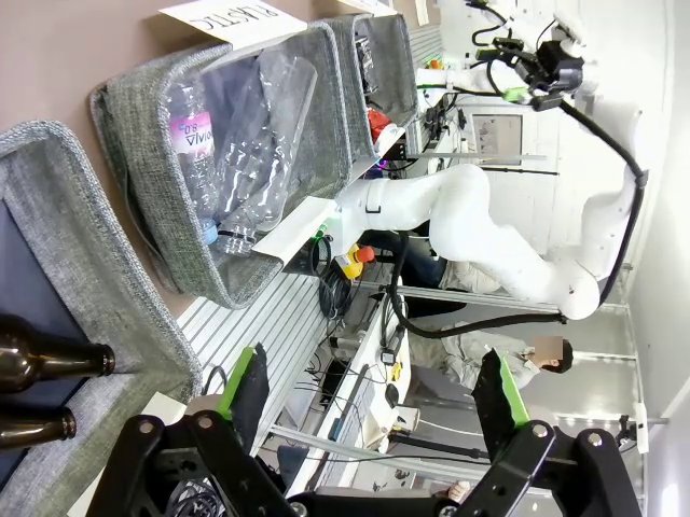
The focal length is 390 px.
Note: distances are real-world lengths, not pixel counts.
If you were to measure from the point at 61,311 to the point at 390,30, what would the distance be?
0.73 meters

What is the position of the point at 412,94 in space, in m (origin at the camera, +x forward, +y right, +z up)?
(0.747, 0.138, 0.351)

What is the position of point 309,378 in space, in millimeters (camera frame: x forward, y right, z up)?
(959, -89, -290)

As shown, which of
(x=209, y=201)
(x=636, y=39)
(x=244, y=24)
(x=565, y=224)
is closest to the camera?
(x=244, y=24)

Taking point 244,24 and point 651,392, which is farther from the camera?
point 651,392

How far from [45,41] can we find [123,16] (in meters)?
0.09

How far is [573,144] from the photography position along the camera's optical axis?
108.13 inches

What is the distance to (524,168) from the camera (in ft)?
9.82

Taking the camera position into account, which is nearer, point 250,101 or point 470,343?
point 250,101

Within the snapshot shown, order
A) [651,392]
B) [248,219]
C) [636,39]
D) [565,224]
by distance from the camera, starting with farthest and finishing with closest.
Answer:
1. [565,224]
2. [651,392]
3. [636,39]
4. [248,219]

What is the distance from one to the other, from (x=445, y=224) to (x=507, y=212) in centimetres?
295.0

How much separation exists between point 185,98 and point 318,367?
78.9 cm

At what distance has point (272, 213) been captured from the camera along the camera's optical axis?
1.557 ft

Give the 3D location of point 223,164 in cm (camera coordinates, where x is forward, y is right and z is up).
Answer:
(40.8, -13.4, 11.0)

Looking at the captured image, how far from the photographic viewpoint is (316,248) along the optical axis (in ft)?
2.61

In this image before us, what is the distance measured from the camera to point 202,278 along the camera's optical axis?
1.052ft

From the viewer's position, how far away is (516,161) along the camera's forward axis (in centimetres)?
248.7

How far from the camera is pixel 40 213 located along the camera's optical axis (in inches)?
8.60

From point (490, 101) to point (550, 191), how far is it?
1.22 meters

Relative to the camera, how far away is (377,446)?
45.10 inches

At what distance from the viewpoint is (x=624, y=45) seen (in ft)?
6.91

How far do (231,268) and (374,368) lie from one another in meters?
0.79

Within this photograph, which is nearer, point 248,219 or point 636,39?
point 248,219
